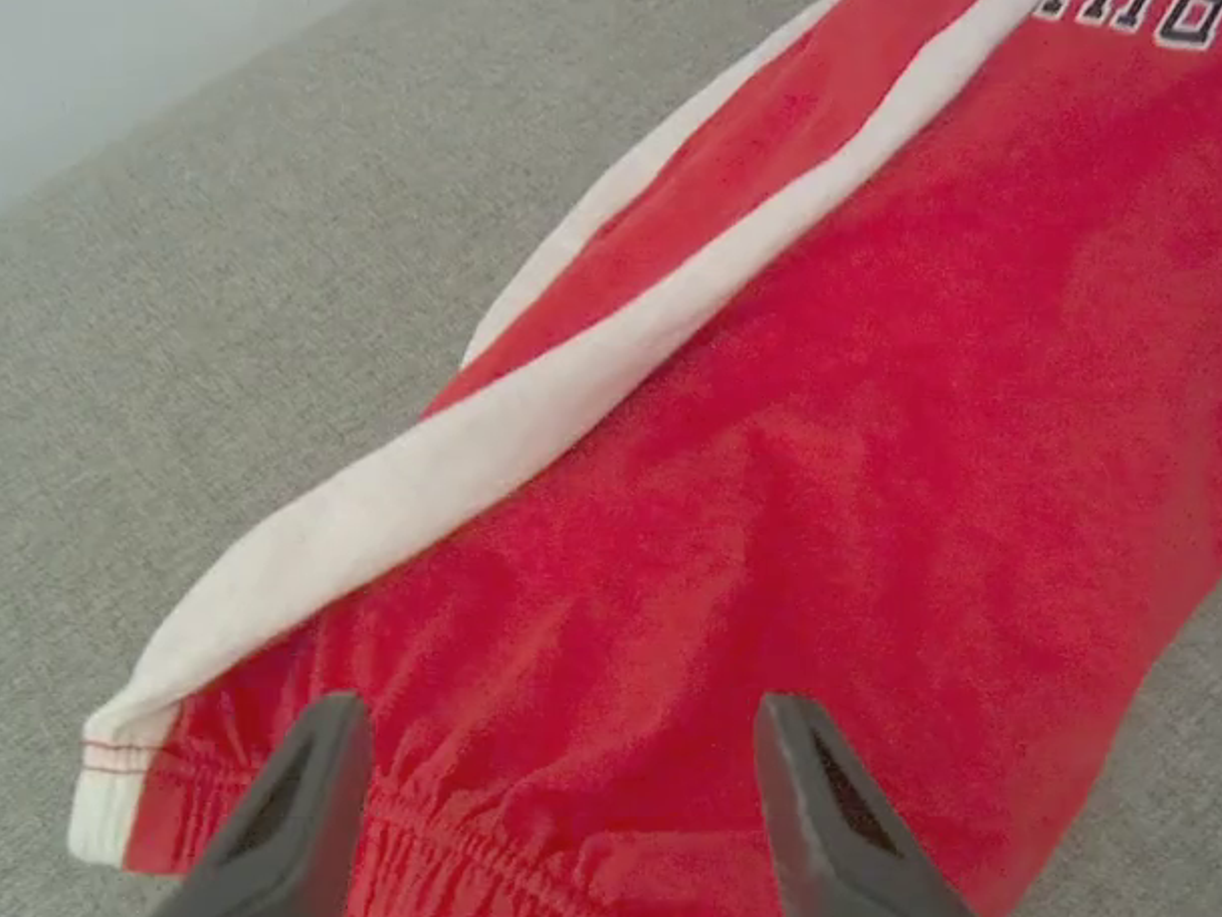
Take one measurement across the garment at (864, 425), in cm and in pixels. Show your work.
Actual span ≈ 16.0 cm
Endpoints: (610, 171), (1133, 694)
Apparent span = √((1133 - 610)² + (694 - 171)²) = 740 px
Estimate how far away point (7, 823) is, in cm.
19.8
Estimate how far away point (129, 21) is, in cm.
37.9
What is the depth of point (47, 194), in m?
0.294
